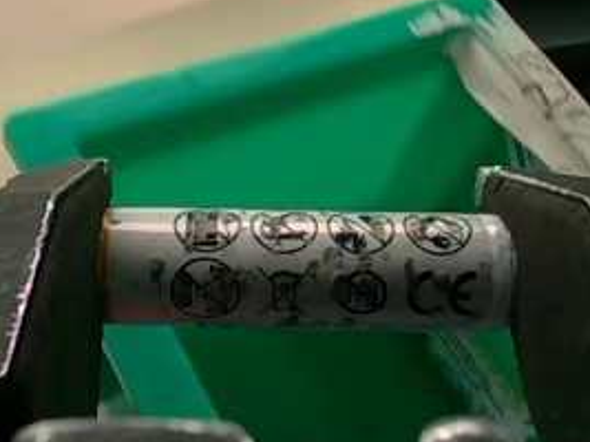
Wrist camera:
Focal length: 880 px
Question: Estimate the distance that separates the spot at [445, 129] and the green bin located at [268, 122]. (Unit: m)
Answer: Around 0.047 meters, point to point.

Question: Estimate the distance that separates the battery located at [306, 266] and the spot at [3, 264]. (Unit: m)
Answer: Around 0.039 meters, point to point.

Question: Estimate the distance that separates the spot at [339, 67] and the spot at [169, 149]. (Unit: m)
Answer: Around 0.048 meters, point to point.

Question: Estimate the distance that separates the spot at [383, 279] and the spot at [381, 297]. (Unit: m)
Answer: Around 0.002 meters, point to point.

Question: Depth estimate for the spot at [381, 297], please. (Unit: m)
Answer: Maybe 0.100 meters.

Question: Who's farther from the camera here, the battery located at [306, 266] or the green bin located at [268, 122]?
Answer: I'd go with the green bin.

